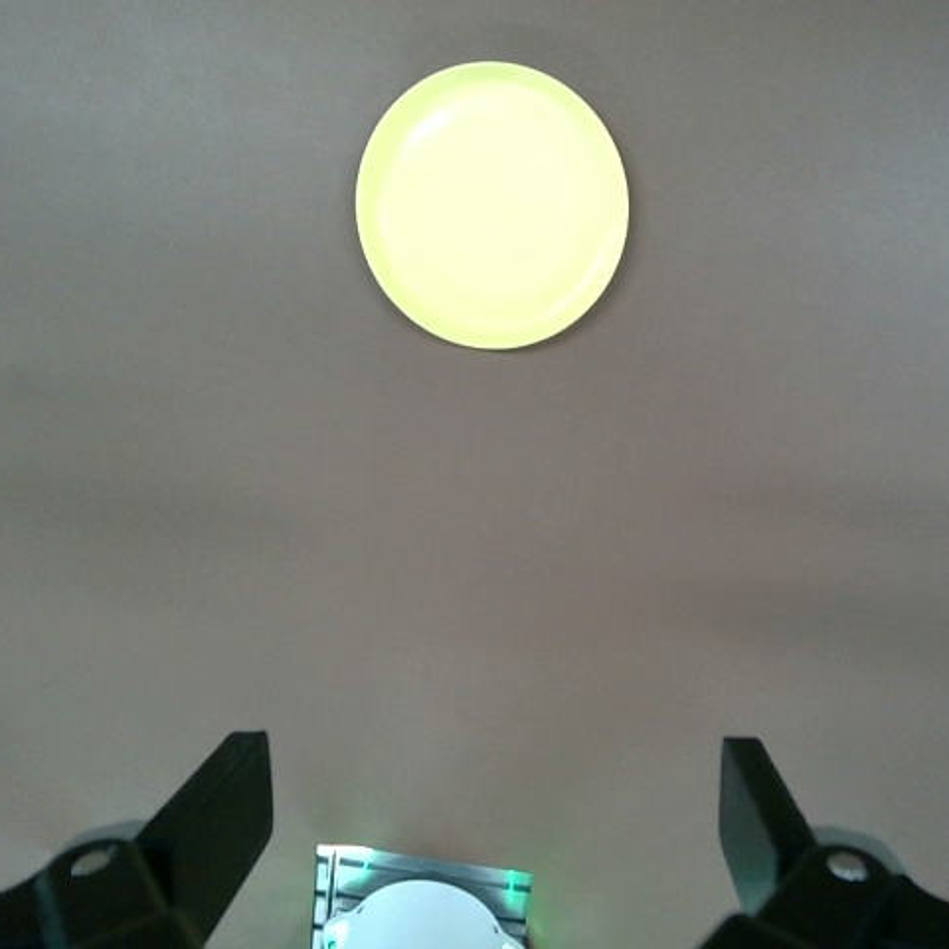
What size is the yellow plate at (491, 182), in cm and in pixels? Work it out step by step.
Real size: about 18.7 cm
Opposite edges: (492, 62), (492, 348)
Size in the image = 348 - 62 = 286 px
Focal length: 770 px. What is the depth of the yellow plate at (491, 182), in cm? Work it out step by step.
Depth = focal length * real size / size in the image = 770 * 18.7 / 286 = 50.3 cm
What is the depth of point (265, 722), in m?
0.653
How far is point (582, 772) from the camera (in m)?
0.657
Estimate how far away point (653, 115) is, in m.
0.513
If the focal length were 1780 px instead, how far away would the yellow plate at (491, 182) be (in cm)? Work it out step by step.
Depth = focal length * real size / size in the image = 1780 * 18.7 / 286 = 116.4 cm
